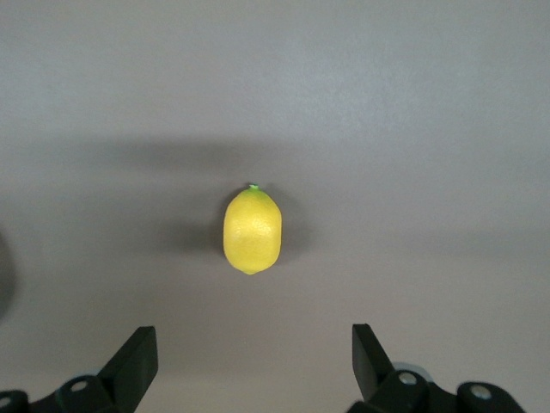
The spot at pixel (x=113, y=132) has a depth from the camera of 0.350 meters.
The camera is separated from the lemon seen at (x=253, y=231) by 0.320 meters.
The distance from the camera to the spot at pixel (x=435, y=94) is 0.341 meters.
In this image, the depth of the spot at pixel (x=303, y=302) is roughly 0.401 meters.
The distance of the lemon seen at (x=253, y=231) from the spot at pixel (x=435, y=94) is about 0.234 meters.
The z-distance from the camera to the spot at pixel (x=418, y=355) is 0.420 meters.
